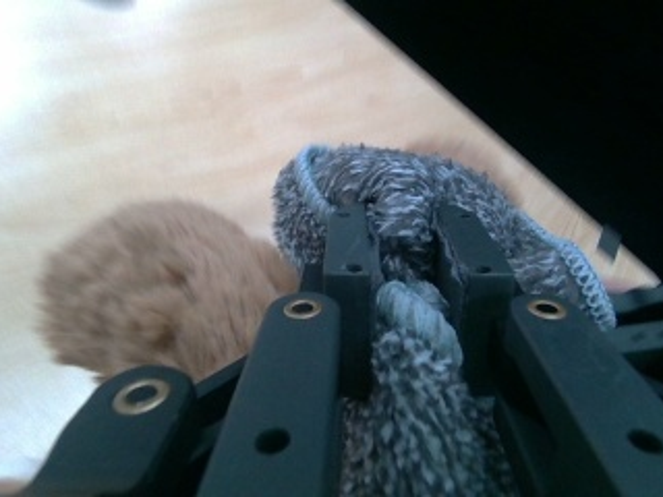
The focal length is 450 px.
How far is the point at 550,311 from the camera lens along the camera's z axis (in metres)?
0.075

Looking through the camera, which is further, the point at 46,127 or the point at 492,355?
the point at 46,127

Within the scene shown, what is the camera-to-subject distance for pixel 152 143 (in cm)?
28.5

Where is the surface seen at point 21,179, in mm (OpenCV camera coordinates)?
(-156, -35, 240)

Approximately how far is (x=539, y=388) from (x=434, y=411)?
0.020 m

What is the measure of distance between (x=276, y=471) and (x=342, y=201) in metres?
0.084

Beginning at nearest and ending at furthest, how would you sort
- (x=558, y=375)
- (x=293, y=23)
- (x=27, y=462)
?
(x=558, y=375), (x=27, y=462), (x=293, y=23)

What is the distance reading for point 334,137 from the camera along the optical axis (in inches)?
14.11

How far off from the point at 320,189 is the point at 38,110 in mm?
222

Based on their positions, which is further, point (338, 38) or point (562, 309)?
point (338, 38)

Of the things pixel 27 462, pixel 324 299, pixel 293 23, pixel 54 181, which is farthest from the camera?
pixel 293 23

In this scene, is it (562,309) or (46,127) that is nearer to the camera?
(562,309)

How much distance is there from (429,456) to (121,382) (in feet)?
0.159

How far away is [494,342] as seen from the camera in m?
0.083

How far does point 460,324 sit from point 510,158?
0.411 m

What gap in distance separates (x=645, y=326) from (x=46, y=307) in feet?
0.800

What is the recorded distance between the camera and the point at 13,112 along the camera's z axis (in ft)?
0.862

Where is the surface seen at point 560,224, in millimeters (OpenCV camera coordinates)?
(218, -23, 409)

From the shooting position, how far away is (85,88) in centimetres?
29.3

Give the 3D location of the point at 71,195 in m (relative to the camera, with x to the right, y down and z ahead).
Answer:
(-0.135, -0.028, 0.244)

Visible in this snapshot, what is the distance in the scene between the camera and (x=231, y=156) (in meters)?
0.303

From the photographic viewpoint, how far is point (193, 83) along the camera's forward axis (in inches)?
13.17

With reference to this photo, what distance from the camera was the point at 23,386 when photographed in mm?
186
